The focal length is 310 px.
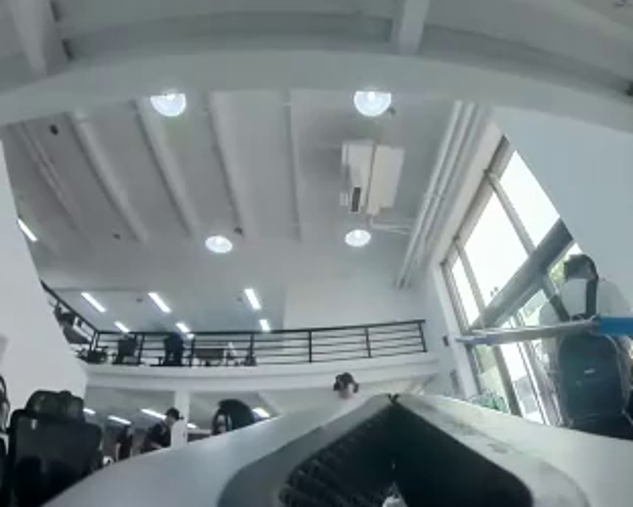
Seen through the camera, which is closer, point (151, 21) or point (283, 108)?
point (151, 21)

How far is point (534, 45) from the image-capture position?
135.3cm

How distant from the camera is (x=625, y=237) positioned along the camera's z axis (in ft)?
5.89

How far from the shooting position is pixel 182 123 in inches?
227.17

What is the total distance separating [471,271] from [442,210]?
133.7 centimetres

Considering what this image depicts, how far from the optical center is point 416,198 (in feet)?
21.55

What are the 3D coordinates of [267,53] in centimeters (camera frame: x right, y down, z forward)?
(-26.6, -93.4, 134.1)

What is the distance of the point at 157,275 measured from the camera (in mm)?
7557

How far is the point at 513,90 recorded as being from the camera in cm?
139.0

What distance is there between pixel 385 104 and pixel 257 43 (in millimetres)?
3455

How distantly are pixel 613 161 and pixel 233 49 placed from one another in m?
3.04

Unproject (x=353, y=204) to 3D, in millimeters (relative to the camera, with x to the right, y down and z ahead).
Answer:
(641, -882, 5504)

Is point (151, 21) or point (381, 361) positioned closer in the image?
point (151, 21)

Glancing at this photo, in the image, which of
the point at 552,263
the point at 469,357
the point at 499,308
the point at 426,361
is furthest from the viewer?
the point at 426,361

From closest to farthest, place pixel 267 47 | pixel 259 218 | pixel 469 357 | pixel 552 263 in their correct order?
pixel 267 47
pixel 552 263
pixel 469 357
pixel 259 218

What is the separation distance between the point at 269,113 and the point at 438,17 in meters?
4.73

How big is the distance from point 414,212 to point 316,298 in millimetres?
3104

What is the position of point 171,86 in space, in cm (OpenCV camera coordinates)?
(-76.2, -82.6, 145.2)

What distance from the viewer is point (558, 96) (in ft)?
4.50

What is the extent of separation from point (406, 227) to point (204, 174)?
4.60 m

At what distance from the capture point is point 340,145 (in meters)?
5.92

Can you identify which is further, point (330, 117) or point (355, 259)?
point (355, 259)

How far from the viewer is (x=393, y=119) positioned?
520.8 centimetres
